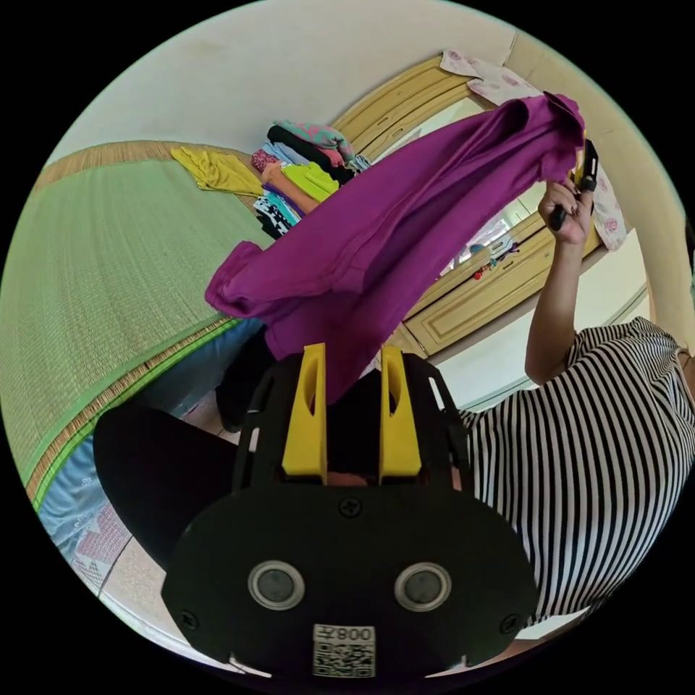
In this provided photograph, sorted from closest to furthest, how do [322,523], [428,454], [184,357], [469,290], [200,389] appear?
[322,523] → [428,454] → [184,357] → [200,389] → [469,290]

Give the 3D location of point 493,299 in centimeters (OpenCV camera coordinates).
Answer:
(102.7, -39.8, 123.6)

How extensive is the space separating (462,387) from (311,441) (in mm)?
1829

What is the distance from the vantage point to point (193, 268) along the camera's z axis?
1.017 feet

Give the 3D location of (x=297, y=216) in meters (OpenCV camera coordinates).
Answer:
(-0.178, -0.451, 0.566)

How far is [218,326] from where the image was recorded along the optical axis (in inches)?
12.01

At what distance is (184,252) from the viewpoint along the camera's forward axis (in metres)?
0.304

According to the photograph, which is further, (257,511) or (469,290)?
(469,290)

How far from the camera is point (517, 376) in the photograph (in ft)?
4.543

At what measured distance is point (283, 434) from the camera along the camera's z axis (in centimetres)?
7.1

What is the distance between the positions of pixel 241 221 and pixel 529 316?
174.1 cm

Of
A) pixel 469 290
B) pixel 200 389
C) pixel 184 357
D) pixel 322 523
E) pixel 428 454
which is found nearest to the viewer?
pixel 322 523

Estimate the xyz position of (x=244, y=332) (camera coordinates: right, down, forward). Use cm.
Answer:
(-21.9, -4.4, 37.8)

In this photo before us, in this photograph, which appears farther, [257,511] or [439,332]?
[439,332]

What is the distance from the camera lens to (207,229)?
0.374 meters

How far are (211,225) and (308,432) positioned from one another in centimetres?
59.3

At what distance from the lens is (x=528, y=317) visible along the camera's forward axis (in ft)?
3.664

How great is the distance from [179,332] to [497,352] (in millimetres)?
1763

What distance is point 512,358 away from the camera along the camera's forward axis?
1.313m

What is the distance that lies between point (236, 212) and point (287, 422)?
70.9cm

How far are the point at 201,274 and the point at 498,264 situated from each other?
1570 mm

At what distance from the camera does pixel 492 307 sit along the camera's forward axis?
1.271 metres

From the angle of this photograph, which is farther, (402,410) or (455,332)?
(455,332)
